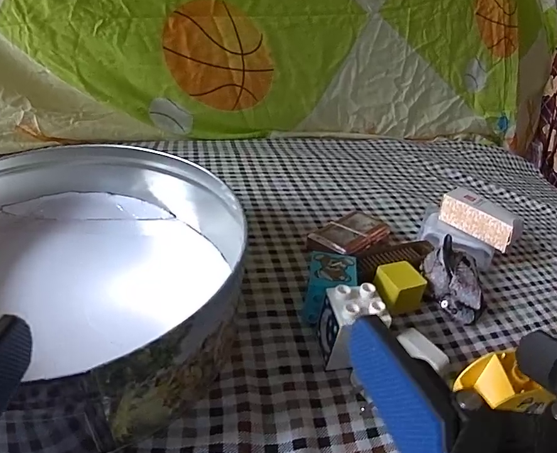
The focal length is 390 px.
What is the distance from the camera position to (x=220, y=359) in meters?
0.198

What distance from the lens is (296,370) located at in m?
0.212

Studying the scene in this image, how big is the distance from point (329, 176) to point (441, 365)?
0.318m

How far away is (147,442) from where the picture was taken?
6.23 inches

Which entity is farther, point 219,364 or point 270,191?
point 270,191

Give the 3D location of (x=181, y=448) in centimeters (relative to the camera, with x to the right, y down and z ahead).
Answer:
(-4.1, 10.7, 15.8)

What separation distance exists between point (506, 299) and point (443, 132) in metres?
0.452

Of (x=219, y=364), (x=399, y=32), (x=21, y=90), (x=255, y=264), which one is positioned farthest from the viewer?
(x=399, y=32)

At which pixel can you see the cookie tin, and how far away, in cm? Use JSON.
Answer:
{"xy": [49, 282], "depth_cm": 23.8}

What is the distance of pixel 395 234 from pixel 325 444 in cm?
24.0

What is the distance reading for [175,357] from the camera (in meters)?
0.148

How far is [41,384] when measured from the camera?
0.105 meters

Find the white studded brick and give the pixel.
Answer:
(357,313)

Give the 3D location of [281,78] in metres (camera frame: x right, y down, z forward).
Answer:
(0.011, -0.210, 0.525)

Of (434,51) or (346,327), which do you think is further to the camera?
(434,51)

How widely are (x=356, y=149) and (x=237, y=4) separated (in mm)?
279

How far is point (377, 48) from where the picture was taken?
0.547m

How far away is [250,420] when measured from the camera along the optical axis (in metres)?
0.177

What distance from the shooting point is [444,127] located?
2.157ft
